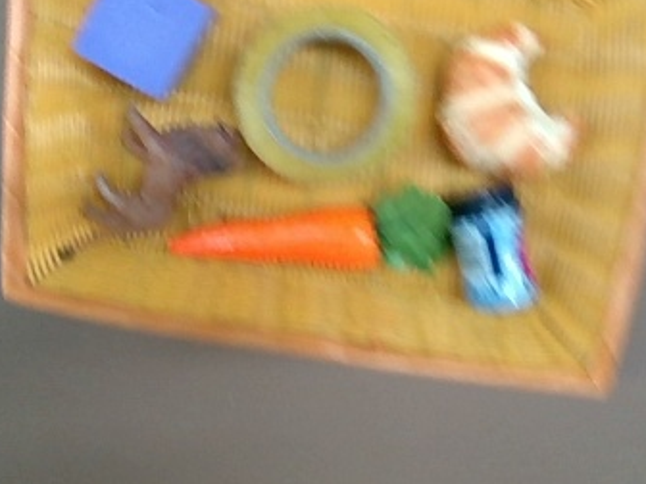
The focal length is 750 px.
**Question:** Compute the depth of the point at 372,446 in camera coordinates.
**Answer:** 54.7 cm

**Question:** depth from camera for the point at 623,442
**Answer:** 54.6 cm

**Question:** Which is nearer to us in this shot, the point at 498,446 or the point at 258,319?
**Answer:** the point at 258,319

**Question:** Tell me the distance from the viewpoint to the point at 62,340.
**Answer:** 53.4 cm

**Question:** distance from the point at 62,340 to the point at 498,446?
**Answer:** 32.7 cm

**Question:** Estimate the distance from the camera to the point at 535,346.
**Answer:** 49.8 cm

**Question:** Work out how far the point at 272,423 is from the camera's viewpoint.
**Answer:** 54.3 cm

